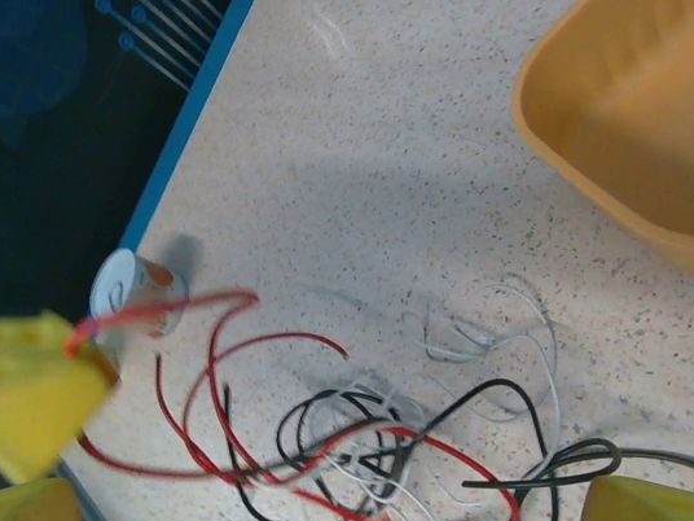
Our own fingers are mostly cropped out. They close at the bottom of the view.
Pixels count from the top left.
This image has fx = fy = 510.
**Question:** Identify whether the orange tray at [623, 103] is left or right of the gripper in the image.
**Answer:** right

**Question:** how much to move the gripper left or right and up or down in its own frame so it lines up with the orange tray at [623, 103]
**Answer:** Right: 17.1 centimeters, up: 5.5 centimeters.

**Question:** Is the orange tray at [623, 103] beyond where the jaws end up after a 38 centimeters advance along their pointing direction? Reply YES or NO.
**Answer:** NO.

